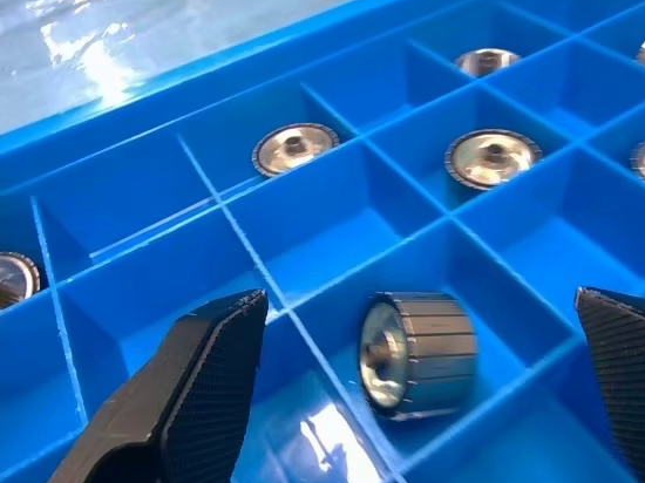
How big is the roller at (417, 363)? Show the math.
Actual size ≈ 3.3 cm
Endpoints: (417, 293), (417, 417)
Size in pixels = 417 − 293 = 124 px
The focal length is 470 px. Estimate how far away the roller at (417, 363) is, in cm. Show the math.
Depth = focal length × actual size ÷ size in pixels = 470 × 3.3 ÷ 124 = 12.5 cm
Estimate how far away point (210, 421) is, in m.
0.071
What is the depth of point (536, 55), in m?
0.188
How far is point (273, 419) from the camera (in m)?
0.140
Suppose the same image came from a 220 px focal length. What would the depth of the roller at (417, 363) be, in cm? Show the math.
Depth = focal length × actual size ÷ size in pixels = 220 × 3.3 ÷ 124 = 5.9 cm
